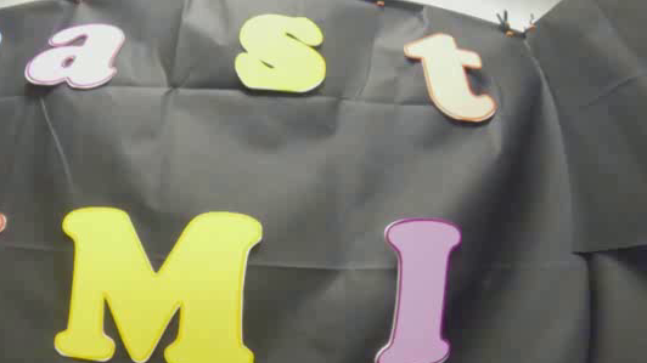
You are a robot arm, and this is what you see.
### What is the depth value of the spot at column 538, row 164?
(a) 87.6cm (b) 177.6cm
a

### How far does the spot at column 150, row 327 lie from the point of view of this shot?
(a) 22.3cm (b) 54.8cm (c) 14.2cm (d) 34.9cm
b

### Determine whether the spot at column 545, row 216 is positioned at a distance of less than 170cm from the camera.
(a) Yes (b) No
a

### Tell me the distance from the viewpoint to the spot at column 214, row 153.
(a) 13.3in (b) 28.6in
b

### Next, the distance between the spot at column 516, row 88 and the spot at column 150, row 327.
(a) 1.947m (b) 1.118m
b

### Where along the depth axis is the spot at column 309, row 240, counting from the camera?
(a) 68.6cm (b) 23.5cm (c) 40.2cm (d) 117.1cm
a

